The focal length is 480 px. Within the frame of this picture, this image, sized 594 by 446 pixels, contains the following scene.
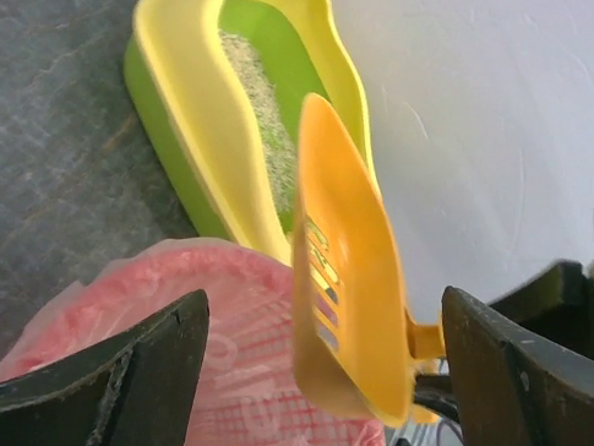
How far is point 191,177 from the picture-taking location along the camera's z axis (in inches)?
19.21

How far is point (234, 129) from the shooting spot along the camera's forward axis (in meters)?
0.45

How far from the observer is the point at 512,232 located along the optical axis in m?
0.68

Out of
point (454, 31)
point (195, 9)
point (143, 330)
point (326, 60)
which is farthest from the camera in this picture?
point (326, 60)

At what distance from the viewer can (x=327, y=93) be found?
66.4cm

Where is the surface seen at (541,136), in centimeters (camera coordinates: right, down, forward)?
(31.7, -11.2, 60.2)

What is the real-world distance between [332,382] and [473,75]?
55.3cm

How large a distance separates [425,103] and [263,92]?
22.7 cm

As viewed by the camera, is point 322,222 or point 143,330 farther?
point 322,222

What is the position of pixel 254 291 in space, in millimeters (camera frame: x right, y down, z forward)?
(-27, 43, 304)

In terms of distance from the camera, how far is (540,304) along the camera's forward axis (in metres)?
0.20

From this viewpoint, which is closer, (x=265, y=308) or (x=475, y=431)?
(x=475, y=431)

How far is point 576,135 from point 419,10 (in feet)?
0.83

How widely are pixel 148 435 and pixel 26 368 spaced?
0.379 ft

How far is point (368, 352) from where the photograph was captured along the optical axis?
0.21 metres

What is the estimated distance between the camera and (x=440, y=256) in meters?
0.76

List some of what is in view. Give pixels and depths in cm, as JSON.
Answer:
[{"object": "scoop", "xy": [347, 271], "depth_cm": 22.6}]

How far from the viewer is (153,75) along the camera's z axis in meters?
0.46
